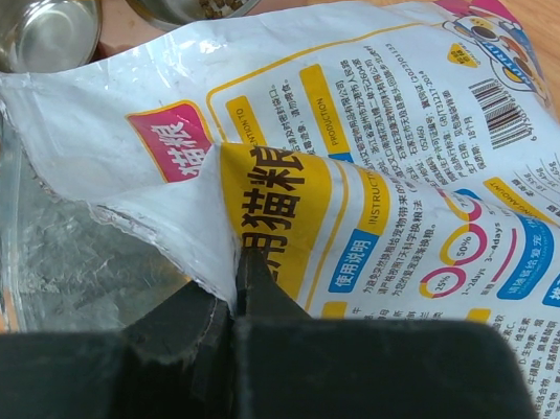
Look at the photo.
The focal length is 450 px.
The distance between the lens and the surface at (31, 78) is 16.5 cm.
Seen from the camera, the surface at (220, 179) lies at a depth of 13.2 cm.
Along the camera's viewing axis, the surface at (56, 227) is 18.7 cm out.
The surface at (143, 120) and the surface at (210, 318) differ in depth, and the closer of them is the surface at (210, 318).
